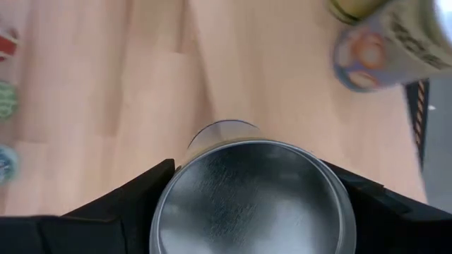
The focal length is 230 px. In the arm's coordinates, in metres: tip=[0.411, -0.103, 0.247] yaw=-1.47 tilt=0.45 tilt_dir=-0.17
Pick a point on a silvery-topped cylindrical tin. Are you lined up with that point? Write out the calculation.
Silvery-topped cylindrical tin: pixel (255, 200)
Spot straight below the gripper: (246, 166)
Gap right in the picture ≈ -0.002 m
Gap up in the picture ≈ -0.010 m
Picture right, in the arm's axes = (cos(yaw), sin(yaw)) = (cos(-1.47), sin(-1.47)) = (0.101, -0.995)
Picture up, in the arm's axes = (-sin(yaw), cos(yaw)) = (0.995, 0.101)
Move = gap right · picture right + gap up · picture up = -0.002 · (0.101, -0.995) + (-0.010) · (0.995, 0.101) = (-0.010, 0.001) m
Target = tip + move = (0.411, -0.103) + (-0.010, 0.001) = (0.401, -0.102) m
Length of the move = √((-0.010)² + 0.001²) = 0.010 m
Lined up (within 0.02 m)? 0.010 < 0.02, so yes
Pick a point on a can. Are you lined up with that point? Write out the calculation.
Can: pixel (393, 50)
Spot straight below the gripper: (246, 166)
Gap right in the picture ≈ 0.122 m
Gap up in the picture ≈ 0.081 m
Picture right, in the arm's axes = (cos(yaw), sin(yaw)) = (cos(-1.47), sin(-1.47)) = (0.101, -0.995)
Picture up, in the arm's axes = (-sin(yaw), cos(yaw)) = (0.995, 0.101)
Move = gap right · picture right + gap up · picture up = 0.122 · (0.101, -0.995) + 0.081 · (0.995, 0.101) = (0.093, -0.113) m
Target = tip + move = (0.411, -0.103) + (0.093, -0.113) = (0.504, -0.216) m
Length of the move = √(0.093² + (-0.113)²) = 0.146 m
Lined up (within 0.02 m)? 0.146 ≥ 0.02, so no
